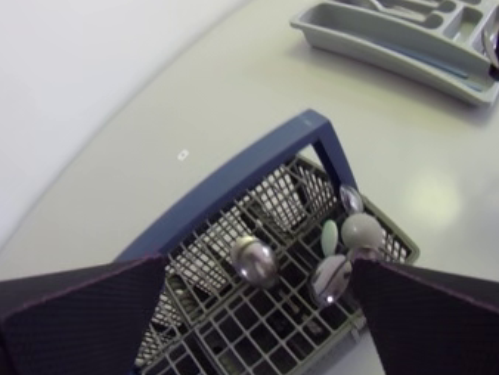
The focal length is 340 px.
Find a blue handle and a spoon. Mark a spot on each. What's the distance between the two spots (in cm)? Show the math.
Blue handle: at (306, 130), depth ≈ 17.2 cm
Spoon: at (253, 259), depth ≈ 21.7 cm
Gap in the image plane ≈ 8.3 cm
Depth gap = 21.7 - 17.2 = 4.5 cm
Distance = √(gap in the image plane² + depth gap²) = √(8.3² + 4.5²) = 9.4 cm
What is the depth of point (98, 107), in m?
0.65
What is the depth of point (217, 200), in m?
0.16
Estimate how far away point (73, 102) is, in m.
0.61
